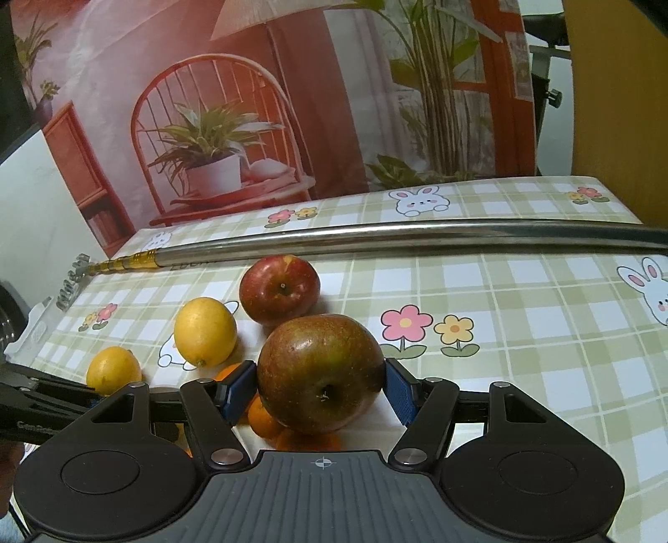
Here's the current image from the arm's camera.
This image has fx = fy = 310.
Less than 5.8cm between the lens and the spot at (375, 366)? no
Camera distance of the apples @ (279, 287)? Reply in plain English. Roughly 24.6cm from the viewpoint.
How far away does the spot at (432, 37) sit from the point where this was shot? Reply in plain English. It's about 40.4cm away.
